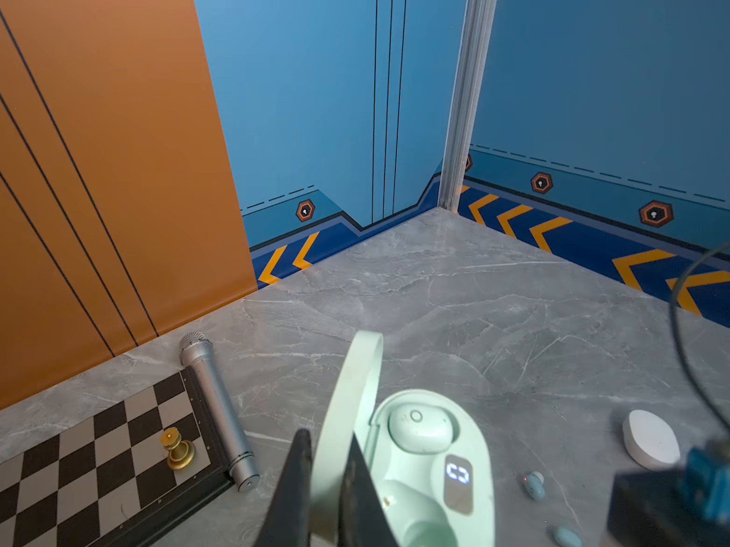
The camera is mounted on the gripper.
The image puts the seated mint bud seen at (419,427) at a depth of 10.9 centimetres.
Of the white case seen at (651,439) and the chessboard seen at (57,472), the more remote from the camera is the white case.
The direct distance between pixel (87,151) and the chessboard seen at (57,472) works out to 36.1 centimetres.
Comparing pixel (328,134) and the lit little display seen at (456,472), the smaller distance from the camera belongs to the lit little display seen at (456,472).
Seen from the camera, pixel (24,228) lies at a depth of 35.2 centimetres.
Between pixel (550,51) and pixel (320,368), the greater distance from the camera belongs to pixel (550,51).
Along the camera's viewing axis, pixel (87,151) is 36.4 centimetres out.
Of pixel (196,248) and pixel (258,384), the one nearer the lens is pixel (258,384).
